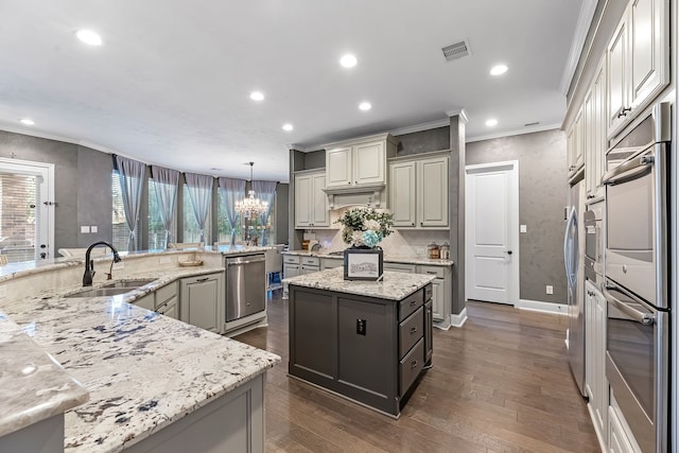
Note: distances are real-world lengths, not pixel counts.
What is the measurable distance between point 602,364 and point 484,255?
340 cm

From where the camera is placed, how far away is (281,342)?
351cm

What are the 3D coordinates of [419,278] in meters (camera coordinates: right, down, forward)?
(0.73, 0.47, 2.66)

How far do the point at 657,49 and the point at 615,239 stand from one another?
0.82 meters

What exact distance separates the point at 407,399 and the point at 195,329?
179 cm

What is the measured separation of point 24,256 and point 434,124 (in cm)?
655

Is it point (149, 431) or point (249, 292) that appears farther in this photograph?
point (249, 292)

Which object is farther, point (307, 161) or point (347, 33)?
point (307, 161)

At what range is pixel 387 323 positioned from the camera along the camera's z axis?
2.10 m

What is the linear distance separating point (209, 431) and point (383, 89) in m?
3.39

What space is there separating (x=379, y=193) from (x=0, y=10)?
4.09 m

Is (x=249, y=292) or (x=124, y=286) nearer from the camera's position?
(x=124, y=286)

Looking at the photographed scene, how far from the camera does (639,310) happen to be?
115 centimetres

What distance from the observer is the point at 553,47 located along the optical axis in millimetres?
2537

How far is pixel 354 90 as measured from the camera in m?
3.35

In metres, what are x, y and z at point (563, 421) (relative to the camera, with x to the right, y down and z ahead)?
(1.59, 1.38, 2.07)

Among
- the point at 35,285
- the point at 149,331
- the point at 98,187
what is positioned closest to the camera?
the point at 149,331

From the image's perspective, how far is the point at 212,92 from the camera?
3389mm

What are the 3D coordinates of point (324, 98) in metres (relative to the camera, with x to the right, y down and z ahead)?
(-0.19, -1.56, 3.56)

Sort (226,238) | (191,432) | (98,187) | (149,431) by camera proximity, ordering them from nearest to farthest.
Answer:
(149,431), (191,432), (98,187), (226,238)

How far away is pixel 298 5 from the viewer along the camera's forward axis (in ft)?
6.72

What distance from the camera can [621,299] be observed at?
136 cm

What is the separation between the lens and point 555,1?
79.7 inches
